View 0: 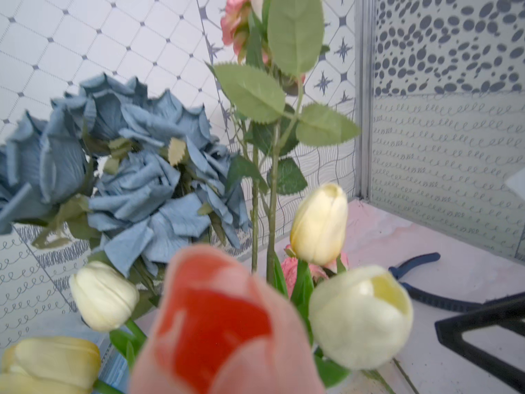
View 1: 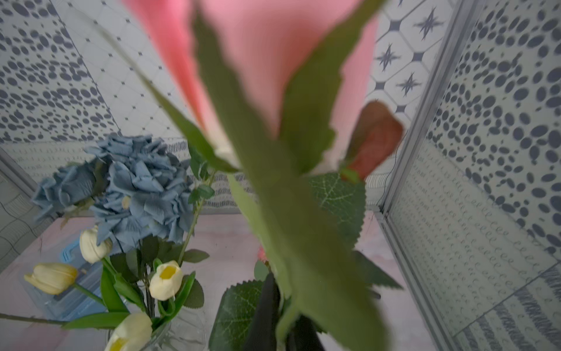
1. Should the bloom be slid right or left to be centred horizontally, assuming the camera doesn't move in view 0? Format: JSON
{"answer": "left"}
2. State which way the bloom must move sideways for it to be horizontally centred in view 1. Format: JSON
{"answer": "right"}
